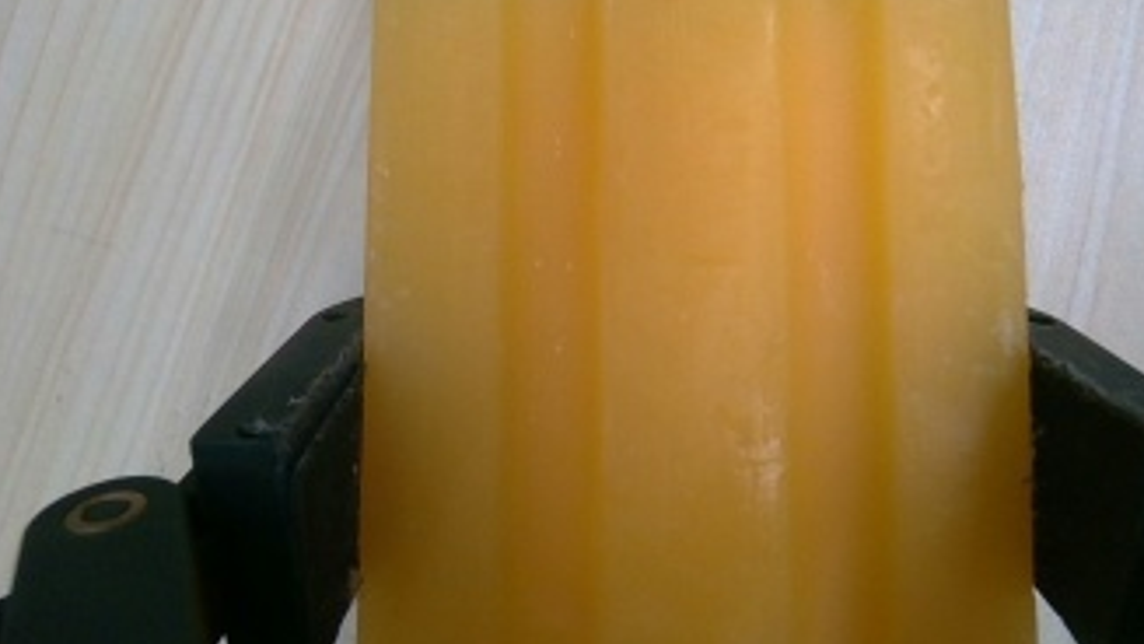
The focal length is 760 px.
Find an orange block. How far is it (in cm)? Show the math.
Position in the image: (690, 344)
Opposite edges: (369, 325), (1026, 325)
Size in the image = 1026 - 369 = 657 px
Actual size ≈ 6.7 cm
Depth = focal length × actual size / size in the image = 760 × 6.7 / 657 = 7.8 cm
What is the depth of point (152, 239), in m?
0.198
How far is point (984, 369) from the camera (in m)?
0.076
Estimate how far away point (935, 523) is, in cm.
7.4
